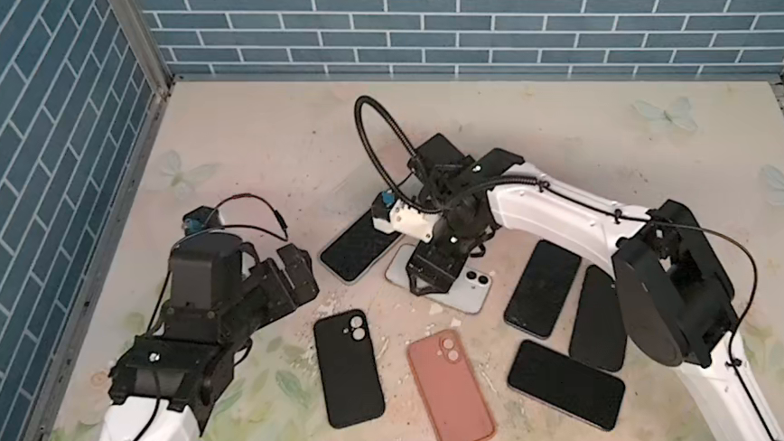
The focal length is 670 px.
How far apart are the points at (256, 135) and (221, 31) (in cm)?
19.9
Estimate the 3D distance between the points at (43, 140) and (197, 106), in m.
0.33
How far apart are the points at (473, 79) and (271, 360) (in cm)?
60.7
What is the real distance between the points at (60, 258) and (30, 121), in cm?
20.8
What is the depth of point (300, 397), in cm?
86.5
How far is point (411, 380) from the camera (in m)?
0.88
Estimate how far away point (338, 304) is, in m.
0.95
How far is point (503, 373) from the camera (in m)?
0.89
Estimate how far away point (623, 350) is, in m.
0.90
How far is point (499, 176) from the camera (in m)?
0.73
